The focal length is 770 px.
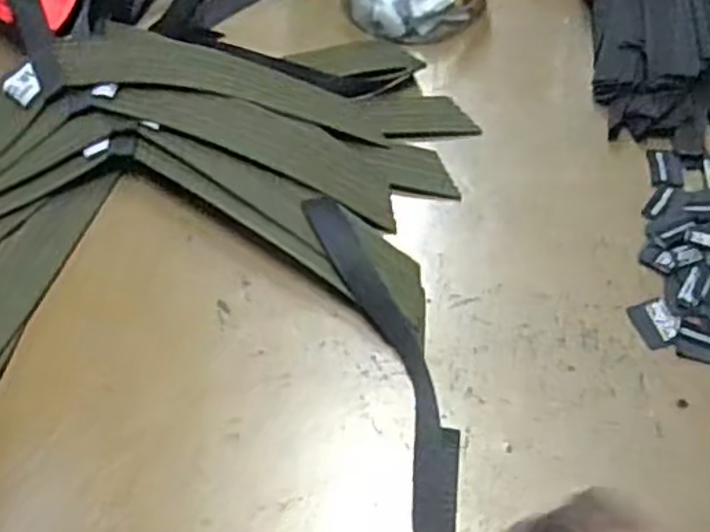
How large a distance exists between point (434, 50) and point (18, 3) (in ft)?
0.853

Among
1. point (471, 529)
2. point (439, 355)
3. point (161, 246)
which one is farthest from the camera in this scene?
point (161, 246)

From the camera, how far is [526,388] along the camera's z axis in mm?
369

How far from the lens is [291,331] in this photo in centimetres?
39.0

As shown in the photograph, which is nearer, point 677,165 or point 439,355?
point 439,355

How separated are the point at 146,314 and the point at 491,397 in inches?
7.11

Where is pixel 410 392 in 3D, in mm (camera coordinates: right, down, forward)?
(27, 60, 367)

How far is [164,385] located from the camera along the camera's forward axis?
1.258 ft

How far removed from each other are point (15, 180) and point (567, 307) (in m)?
0.308

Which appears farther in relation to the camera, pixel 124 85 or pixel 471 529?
pixel 124 85

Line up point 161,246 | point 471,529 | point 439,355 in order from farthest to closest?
point 161,246 > point 439,355 > point 471,529

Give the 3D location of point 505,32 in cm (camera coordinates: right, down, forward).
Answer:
(10.0, -15.4, 49.7)

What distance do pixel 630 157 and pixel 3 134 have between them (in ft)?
1.182

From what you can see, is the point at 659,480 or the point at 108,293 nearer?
the point at 659,480

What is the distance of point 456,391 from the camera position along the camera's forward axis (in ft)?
1.213

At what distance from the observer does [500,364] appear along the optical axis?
377 mm

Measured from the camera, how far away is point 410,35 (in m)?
0.492

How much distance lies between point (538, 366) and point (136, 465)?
0.641ft

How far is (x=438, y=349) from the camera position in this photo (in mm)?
382

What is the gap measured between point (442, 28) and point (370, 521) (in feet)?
1.038

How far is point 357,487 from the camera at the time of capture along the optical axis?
1.148 feet

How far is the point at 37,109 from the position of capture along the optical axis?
44.4cm

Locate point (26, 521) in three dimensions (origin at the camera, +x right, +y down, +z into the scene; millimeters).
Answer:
(-145, 113, 349)
